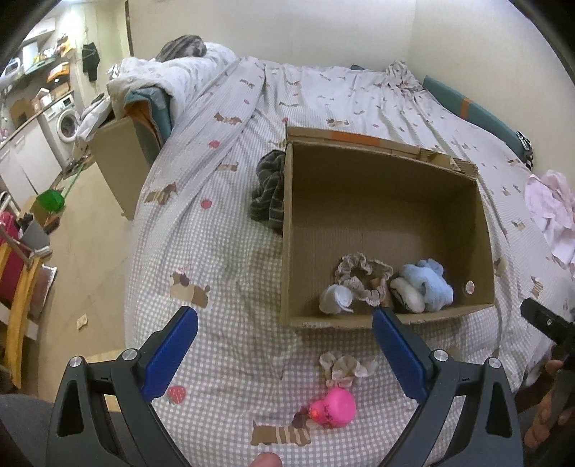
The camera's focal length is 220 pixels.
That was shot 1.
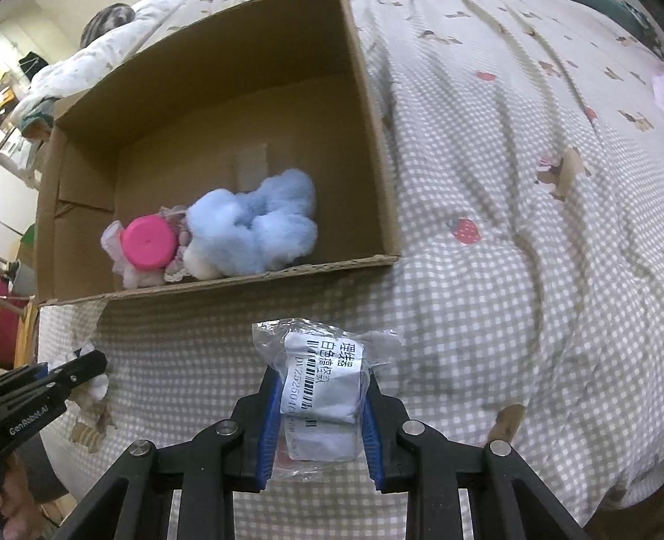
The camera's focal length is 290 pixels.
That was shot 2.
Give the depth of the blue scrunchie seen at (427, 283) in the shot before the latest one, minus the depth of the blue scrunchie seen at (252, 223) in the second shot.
5.7 cm
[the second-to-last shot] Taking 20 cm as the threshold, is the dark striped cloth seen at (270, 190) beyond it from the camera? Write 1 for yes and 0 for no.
1
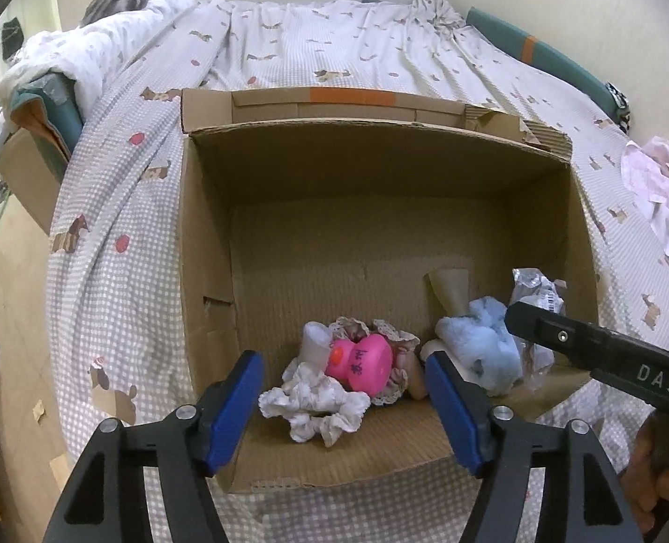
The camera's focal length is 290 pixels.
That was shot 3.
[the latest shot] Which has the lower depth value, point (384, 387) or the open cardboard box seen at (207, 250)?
the open cardboard box seen at (207, 250)
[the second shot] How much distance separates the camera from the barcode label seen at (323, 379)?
roughly 9.6 cm
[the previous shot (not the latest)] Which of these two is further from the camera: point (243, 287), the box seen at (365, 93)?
point (243, 287)
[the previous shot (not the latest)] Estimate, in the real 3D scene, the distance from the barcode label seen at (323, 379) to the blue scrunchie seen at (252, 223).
roughly 10.4 cm
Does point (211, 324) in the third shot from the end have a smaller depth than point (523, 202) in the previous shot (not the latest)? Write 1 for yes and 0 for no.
0
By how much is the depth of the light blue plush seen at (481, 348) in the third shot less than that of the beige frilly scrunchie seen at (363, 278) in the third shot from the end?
10.6 cm
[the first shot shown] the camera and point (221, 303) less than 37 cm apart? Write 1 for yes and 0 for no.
1
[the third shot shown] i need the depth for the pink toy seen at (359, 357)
roughly 17.5 cm
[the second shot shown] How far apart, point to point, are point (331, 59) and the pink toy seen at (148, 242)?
roughly 20.9 cm
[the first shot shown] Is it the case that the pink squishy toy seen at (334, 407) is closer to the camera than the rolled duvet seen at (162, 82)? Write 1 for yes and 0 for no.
1
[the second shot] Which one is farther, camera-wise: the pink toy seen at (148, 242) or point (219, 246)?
the pink toy seen at (148, 242)
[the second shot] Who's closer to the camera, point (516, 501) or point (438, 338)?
point (516, 501)
